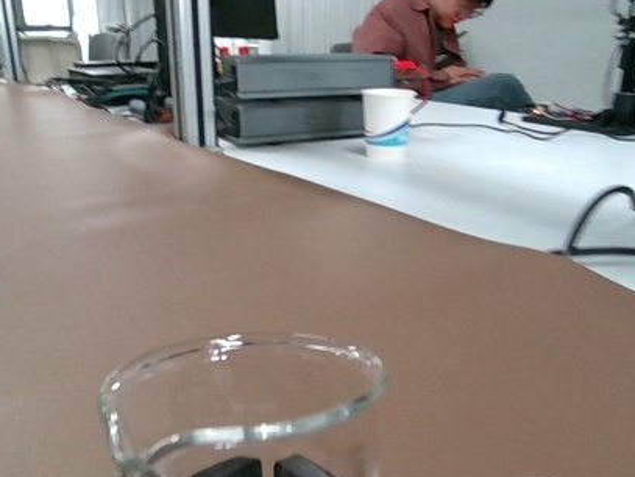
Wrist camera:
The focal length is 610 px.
**Question:** From the camera's viewpoint, is the spot at pixel [621, 98] closer in than the spot at pixel [471, 273]?
**Answer:** no

**Question:** Does the spot at pixel [406, 223] sit beyond the 70 centimetres mark from the camera?
**Answer:** no

**Question:** I need to know which is nearer the camera, the spot at pixel [503, 315] or the spot at pixel [456, 13].
**Answer:** the spot at pixel [503, 315]

**Question:** Need to know the nearer one: the spot at pixel [432, 113] or the spot at pixel [579, 374].
**Answer:** the spot at pixel [579, 374]

